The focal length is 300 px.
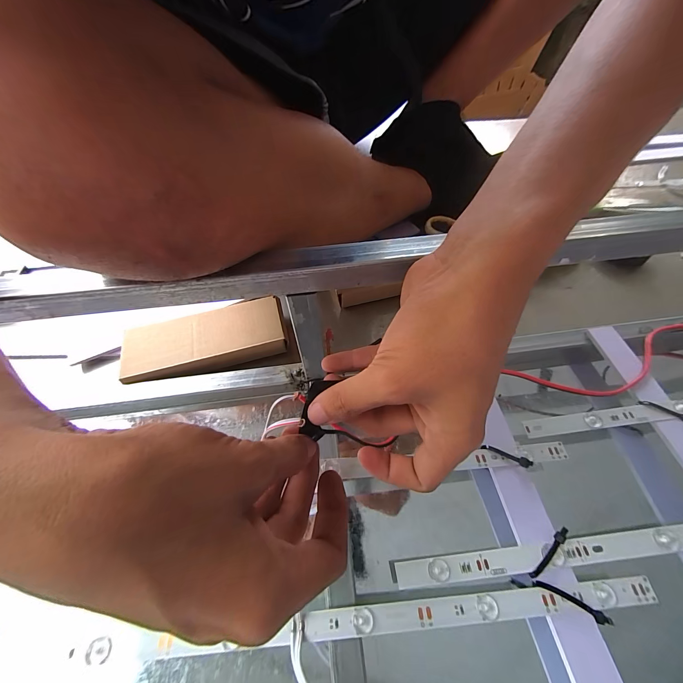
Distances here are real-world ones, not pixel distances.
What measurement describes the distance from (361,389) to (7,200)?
0.493ft

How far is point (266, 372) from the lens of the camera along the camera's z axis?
29.1 cm

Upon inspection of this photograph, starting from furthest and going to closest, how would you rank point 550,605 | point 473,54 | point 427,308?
point 473,54 > point 550,605 > point 427,308

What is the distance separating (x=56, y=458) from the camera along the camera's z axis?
82mm

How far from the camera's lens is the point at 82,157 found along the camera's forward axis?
103mm

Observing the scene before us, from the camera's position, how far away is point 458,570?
0.662ft

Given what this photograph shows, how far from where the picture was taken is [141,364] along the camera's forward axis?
28.3cm

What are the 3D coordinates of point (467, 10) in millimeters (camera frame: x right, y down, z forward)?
(155, -405, 373)

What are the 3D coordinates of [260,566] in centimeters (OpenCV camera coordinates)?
(-2.7, 7.5, 10.2)

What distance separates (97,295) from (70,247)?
0.206 ft

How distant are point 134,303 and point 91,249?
6.6cm

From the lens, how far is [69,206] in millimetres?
108

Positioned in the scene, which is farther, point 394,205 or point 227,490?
point 394,205

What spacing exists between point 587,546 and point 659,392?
15.3 cm

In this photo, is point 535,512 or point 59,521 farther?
point 535,512

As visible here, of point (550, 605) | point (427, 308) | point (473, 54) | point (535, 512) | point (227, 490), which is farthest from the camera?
point (473, 54)

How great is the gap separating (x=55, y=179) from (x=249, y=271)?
3.35 inches

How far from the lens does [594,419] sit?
0.821 ft

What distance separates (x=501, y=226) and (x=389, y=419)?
0.365ft

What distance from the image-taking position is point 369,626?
0.595 ft

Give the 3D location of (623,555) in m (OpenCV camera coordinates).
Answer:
(0.187, 0.142, 0.202)

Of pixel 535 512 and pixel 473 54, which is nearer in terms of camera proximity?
pixel 535 512

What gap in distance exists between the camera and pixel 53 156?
0.332 feet
